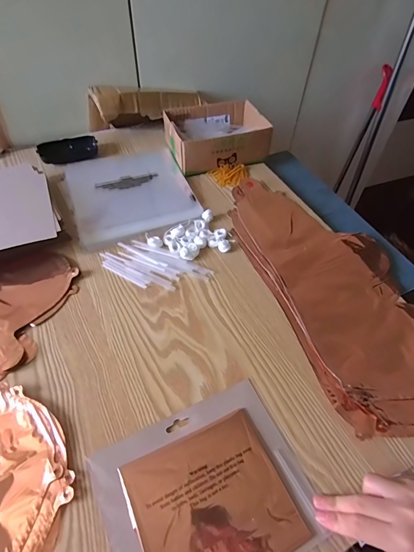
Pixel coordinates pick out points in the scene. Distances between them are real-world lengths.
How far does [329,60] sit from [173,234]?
88.1cm

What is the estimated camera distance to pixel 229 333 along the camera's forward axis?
44.7 cm

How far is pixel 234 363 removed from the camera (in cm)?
42.3

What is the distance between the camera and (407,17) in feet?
2.829

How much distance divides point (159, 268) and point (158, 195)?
6.71 inches

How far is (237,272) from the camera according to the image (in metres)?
0.511

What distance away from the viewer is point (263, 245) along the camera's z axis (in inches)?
21.44

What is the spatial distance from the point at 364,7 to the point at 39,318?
108.2cm

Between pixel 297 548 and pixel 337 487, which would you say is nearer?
pixel 297 548

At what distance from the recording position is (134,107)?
707mm

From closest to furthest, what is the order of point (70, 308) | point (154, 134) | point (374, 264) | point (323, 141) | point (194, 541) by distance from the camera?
point (194, 541), point (70, 308), point (374, 264), point (154, 134), point (323, 141)

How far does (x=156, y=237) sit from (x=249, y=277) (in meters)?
0.159

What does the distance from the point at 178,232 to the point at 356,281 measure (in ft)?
0.929

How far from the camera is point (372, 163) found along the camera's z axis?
1.423 metres

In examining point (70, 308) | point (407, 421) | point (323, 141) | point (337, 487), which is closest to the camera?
point (337, 487)

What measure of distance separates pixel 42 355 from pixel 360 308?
0.427 m

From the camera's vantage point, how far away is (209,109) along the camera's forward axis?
702 millimetres

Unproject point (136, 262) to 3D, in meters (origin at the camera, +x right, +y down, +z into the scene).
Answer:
(-0.106, -0.020, 0.513)

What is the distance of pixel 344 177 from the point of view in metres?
1.241

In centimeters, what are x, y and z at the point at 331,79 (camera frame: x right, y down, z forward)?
(39.3, -62.3, 107.2)

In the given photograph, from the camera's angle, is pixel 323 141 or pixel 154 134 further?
pixel 323 141

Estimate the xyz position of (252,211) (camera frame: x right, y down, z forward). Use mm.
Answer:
(80, -112, 594)
